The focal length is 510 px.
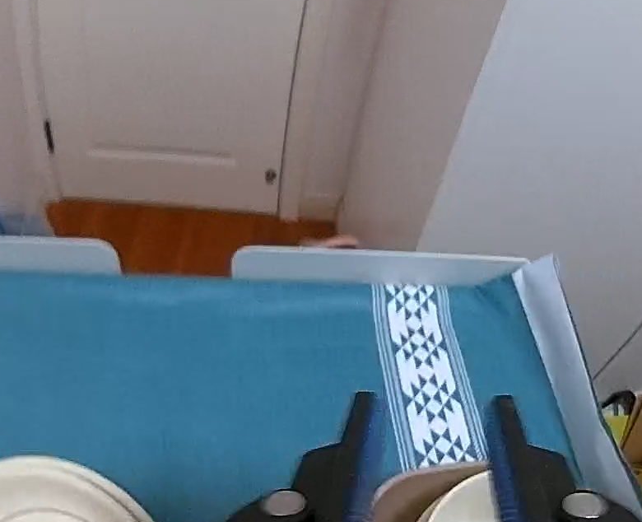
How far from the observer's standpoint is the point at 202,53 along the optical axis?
1.185m

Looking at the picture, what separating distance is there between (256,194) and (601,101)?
1.134 metres

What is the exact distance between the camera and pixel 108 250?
0.424 meters

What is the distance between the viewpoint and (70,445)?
32.1cm

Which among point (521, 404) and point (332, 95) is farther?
point (332, 95)

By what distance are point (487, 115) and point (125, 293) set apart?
392 millimetres

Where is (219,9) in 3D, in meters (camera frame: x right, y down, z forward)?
(-0.272, -0.602, 1.106)

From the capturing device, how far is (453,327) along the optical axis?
1.448 ft

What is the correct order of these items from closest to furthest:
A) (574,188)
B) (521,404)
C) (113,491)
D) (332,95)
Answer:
(113,491), (521,404), (574,188), (332,95)

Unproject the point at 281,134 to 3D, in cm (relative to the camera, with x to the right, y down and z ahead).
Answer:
(-11.3, -33.9, 134.0)

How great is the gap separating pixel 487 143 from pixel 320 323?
26.9 cm

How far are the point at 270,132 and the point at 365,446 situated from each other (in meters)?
1.304

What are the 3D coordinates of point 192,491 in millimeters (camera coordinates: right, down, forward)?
(-94, 153, 313)

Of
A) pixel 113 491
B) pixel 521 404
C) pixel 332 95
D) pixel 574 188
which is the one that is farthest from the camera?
pixel 332 95

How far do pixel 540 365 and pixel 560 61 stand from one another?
29.9 cm

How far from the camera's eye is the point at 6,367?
35.7 cm

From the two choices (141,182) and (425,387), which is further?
(141,182)

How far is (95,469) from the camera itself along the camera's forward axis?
312 millimetres

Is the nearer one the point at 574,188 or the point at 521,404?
the point at 521,404

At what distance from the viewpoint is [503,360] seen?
0.420m

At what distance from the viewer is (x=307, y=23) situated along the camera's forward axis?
1.108 metres

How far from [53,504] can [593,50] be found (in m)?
0.586

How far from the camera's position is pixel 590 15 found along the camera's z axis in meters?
0.387
